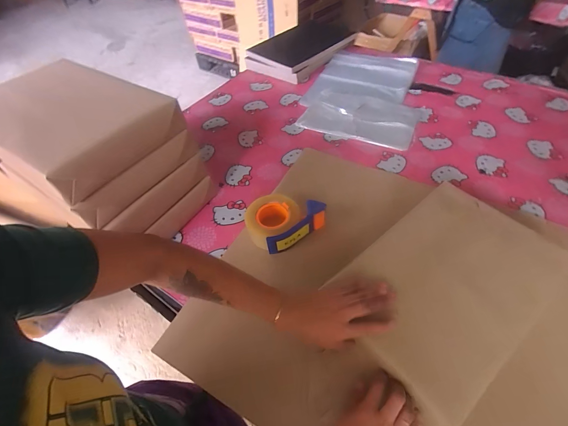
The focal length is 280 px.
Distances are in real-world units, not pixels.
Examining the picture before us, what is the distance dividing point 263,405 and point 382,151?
684 mm

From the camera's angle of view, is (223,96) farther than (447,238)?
Yes

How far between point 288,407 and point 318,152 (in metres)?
0.621

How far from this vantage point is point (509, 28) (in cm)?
154.2

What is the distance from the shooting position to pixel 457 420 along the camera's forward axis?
375 mm

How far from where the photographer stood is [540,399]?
44.7cm

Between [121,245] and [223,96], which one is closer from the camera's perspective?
[121,245]

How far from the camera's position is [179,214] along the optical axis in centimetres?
65.6

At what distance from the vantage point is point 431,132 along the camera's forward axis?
85.1cm

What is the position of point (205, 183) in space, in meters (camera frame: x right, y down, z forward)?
(-0.192, -0.072, 0.698)

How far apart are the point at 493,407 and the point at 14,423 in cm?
62.7

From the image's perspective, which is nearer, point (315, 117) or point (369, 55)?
point (315, 117)

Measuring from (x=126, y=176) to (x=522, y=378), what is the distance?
779mm

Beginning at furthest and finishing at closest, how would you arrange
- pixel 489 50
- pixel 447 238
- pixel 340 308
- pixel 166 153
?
pixel 489 50 → pixel 166 153 → pixel 447 238 → pixel 340 308

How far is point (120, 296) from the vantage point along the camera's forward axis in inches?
59.20

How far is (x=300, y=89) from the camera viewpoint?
1092 millimetres

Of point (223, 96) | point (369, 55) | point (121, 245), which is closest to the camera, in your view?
point (121, 245)

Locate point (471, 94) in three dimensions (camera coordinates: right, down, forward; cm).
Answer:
(64.3, -40.5, 97.4)

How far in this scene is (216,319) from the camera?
1.753ft

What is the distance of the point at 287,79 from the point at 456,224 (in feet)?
2.735

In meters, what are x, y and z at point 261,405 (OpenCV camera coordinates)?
(-0.035, 0.300, 0.432)

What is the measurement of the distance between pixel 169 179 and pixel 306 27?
0.865 meters

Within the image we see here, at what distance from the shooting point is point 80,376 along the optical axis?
0.232m
